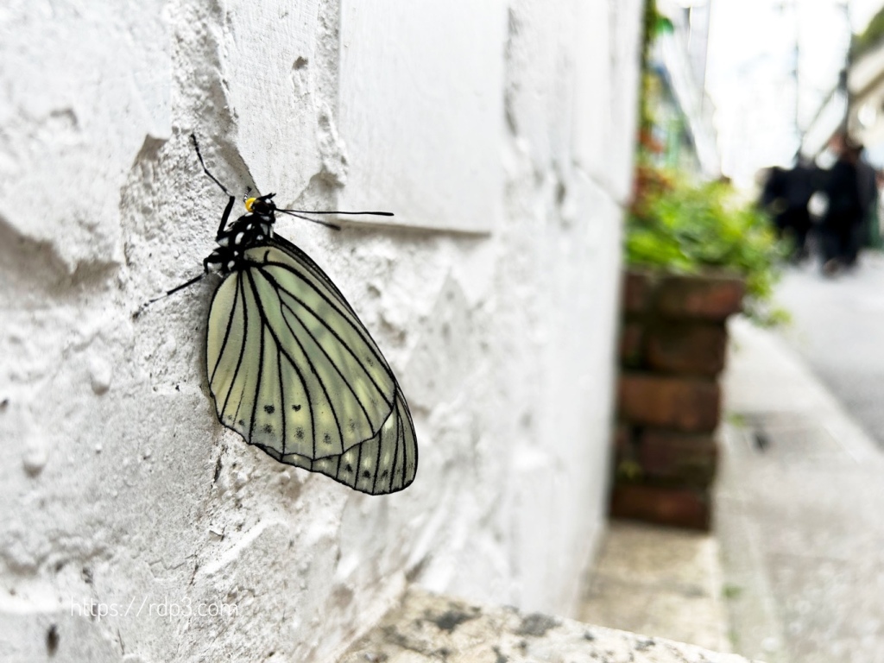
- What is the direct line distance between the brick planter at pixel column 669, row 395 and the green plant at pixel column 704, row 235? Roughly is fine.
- roughly 0.4 meters
